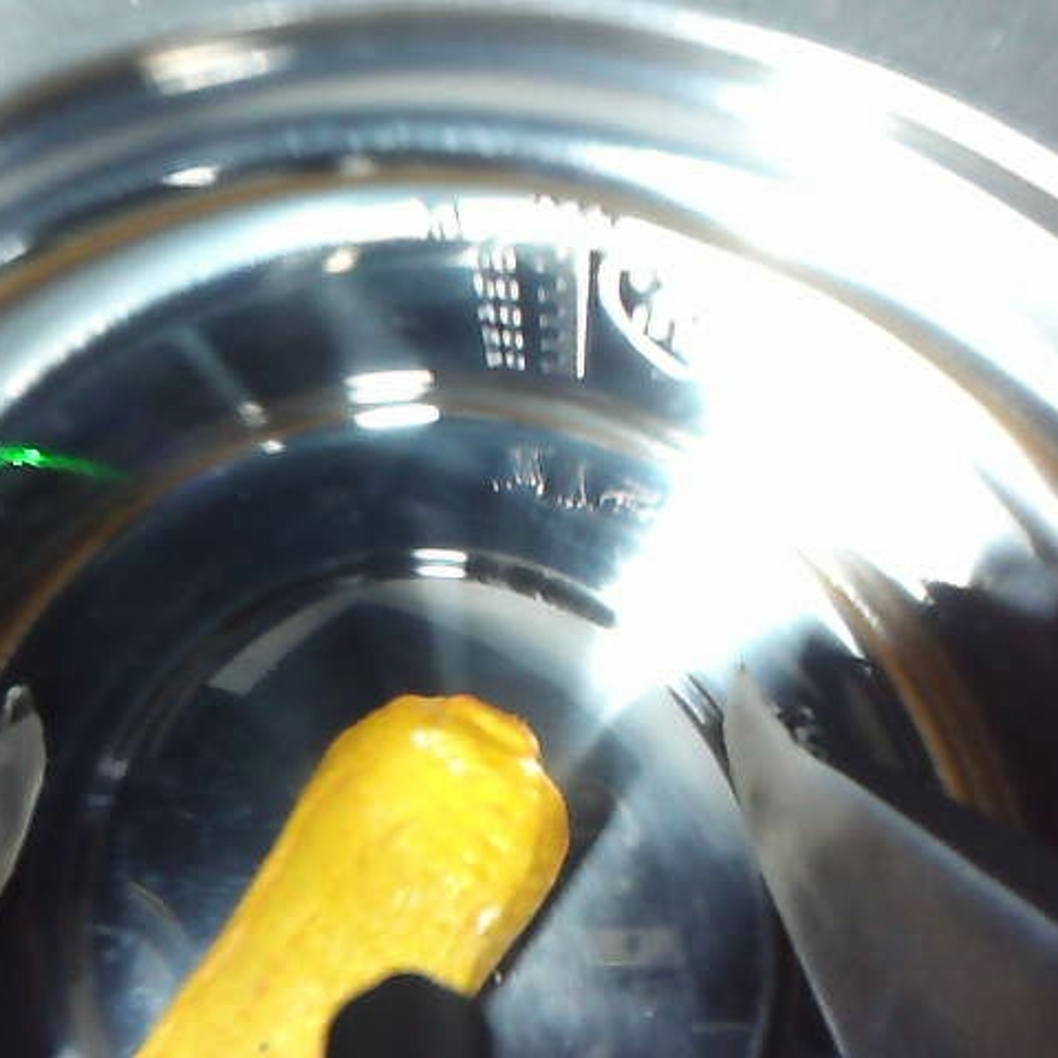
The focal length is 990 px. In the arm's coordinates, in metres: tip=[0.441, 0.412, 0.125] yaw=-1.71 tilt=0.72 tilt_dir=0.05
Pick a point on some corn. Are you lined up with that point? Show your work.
Corn: pixel (397, 871)
Where the gripper would land if it went straight down: (402, 728)
Gap right in the image ~ -0.001 m
Gap up in the image ~ -0.020 m
Image right, in the arm's axes = (cos(yaw), sin(yaw)) = (cos(-1.71), sin(-1.71)) = (-0.139, -0.990)
Image up, in the arm's axes = (-sin(yaw), cos(yaw)) = (0.990, -0.139)
Move = gap right * image right + gap up * image up = -0.001 * (-0.139, -0.990) + (-0.020) * (0.990, -0.139) = (-0.020, 0.004) m
Target = tip + move = (0.441, 0.412) + (-0.020, 0.004) = (0.421, 0.416) m
Length of the move = sqrt((-0.020)**2 + 0.004**2) = 0.02040 m
Lined up (within 0.02 m)? 0.02040 >= 0.02, so no
